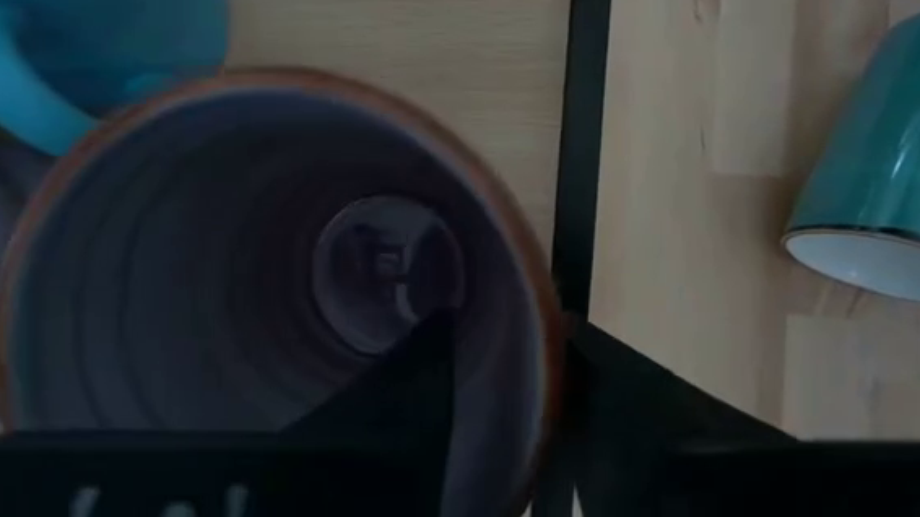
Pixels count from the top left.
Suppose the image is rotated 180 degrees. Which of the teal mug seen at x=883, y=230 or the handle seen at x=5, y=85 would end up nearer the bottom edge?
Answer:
the handle
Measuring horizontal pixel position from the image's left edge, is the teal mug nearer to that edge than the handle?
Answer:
no
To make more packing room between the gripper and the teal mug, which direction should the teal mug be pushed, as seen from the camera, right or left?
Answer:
right
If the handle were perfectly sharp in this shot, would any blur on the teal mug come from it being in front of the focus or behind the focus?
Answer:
behind the focus
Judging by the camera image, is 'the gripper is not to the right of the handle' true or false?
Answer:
false
